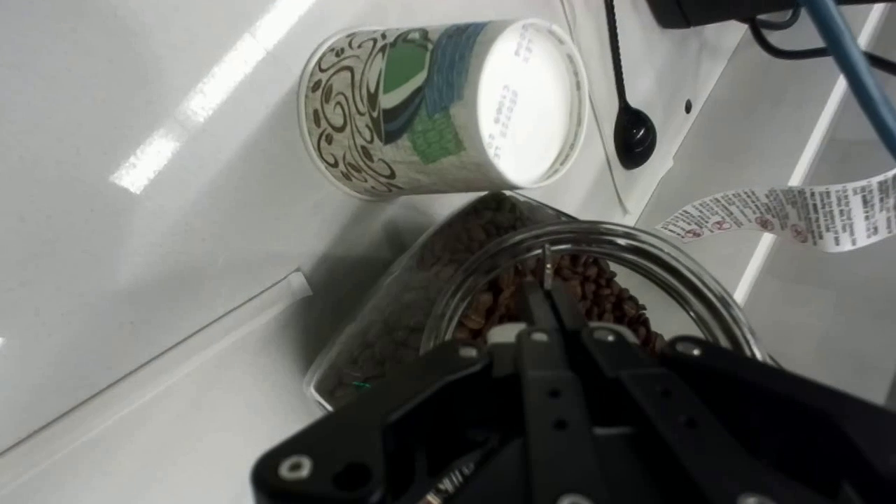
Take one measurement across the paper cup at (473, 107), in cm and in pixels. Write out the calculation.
Physical size ≈ 13.4 cm
Edge pixels: (300, 118), (586, 100)
Size in the image = √((586 − 300)² + (118 − 100)²) = 287 px
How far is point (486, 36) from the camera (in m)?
0.179
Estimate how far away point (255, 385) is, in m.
0.259
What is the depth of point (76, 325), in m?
0.207
